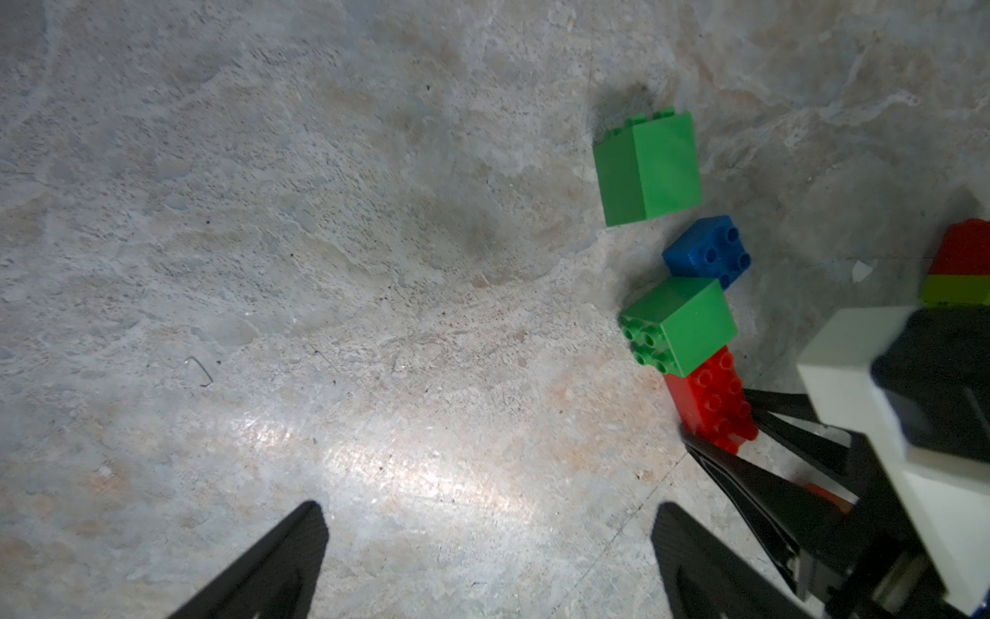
When listing objects in order starting from the image's left edge, does the green brick at column 678, row 323 come before or after the gripper?
After.
For a person standing where the camera is and facing the same way, which hand, right or left, is nearer to the blue lego brick at column 706, row 252?
Right.
